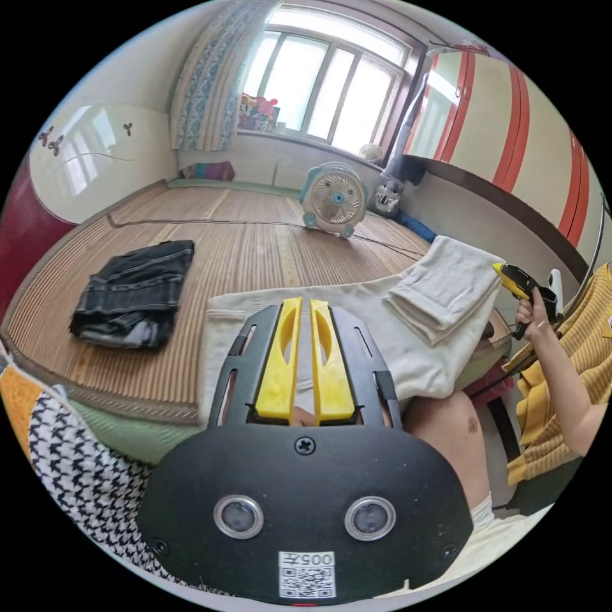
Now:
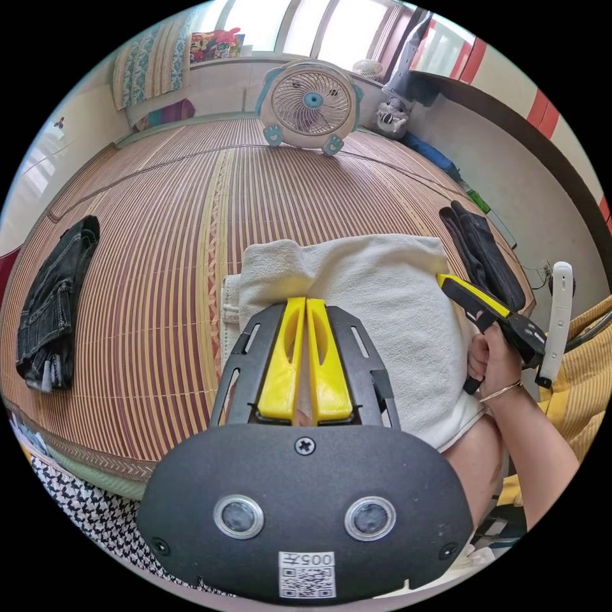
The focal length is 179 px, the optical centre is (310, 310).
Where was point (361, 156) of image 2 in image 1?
[364, 238]
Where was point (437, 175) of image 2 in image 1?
[421, 247]
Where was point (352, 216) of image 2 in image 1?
[362, 280]
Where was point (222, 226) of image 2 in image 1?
[295, 277]
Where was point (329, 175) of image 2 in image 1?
[346, 254]
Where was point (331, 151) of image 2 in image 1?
[346, 235]
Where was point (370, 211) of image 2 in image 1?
[372, 278]
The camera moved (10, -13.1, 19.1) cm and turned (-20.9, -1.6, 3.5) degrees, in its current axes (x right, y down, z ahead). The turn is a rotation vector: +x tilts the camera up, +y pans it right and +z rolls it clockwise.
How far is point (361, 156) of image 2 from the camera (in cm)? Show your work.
Match in image 1: (364, 238)
Lens distortion: too large to triangulate
Depth ~ 53.2 cm
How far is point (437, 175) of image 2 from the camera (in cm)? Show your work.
Match in image 1: (421, 247)
Lens distortion: too large to triangulate
Depth ~ 75.7 cm
